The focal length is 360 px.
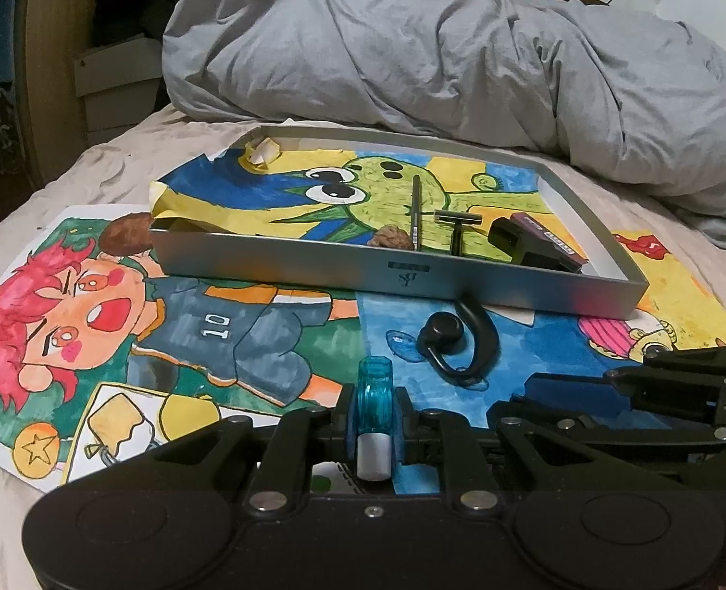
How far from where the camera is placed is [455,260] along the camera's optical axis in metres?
0.197

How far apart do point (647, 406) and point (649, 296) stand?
7.51 inches

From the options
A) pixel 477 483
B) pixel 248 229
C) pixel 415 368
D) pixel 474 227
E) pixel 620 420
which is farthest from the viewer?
pixel 474 227

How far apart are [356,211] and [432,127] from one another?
0.328 m

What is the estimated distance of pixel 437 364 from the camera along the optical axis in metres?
0.180

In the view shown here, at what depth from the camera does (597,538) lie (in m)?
0.040

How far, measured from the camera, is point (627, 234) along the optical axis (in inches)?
13.24

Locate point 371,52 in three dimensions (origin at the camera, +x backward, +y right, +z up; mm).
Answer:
(-477, 10, 385)

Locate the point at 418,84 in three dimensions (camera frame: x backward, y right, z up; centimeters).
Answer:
(-48.0, 8.2, 32.4)

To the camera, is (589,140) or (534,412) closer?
(534,412)

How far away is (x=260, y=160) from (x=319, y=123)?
185mm

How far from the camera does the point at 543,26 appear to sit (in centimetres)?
41.5

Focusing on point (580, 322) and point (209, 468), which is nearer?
point (209, 468)

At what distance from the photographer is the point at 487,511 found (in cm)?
5.3

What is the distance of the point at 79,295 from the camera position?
19.5 centimetres

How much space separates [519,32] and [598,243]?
0.398m

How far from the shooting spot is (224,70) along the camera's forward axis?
489 millimetres

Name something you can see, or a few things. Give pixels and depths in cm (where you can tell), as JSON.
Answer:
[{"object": "clear teal cap", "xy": [375, 393]}, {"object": "razor", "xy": [459, 224], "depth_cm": 28.8}, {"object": "silver tray", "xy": [399, 277], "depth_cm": 21.1}, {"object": "black ear-hook earpiece", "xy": [455, 342], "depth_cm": 19.2}, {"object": "grey duvet", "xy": [419, 61], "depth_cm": 46.9}]
